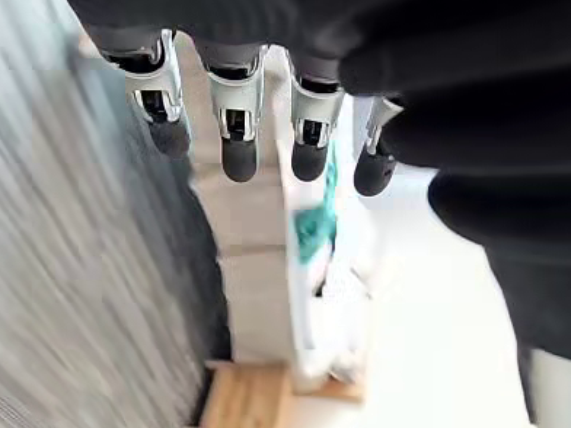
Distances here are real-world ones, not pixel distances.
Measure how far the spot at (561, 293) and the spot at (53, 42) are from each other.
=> Approx. 1.194 meters
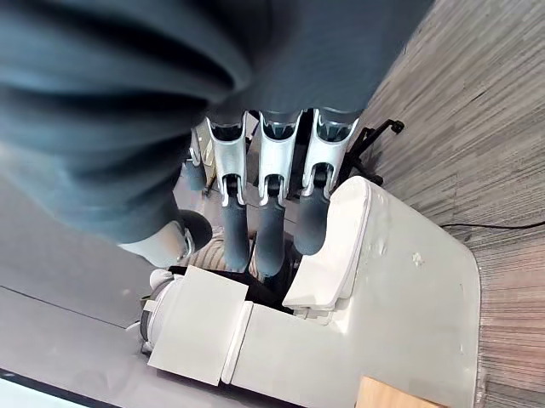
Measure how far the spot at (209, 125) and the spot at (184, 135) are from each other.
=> Approx. 0.042 meters
